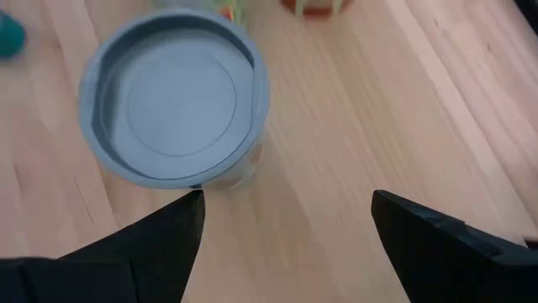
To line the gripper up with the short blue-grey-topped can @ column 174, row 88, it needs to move 44 mm left.
